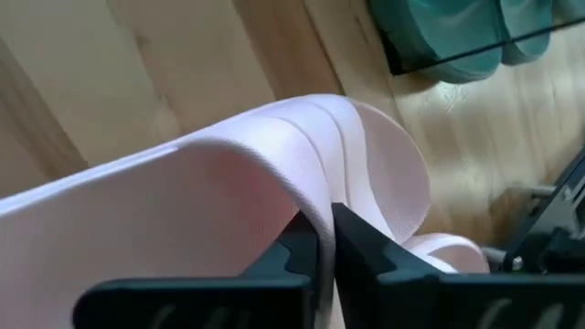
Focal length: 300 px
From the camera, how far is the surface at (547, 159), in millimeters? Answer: About 319 mm.
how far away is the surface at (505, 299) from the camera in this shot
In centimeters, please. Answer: About 3.6 cm.
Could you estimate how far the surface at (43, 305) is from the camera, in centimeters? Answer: About 10.4 cm.
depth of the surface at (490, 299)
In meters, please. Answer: About 0.036 m.
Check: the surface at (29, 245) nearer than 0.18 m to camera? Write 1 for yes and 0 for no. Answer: 1
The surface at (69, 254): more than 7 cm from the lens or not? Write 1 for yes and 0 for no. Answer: 1
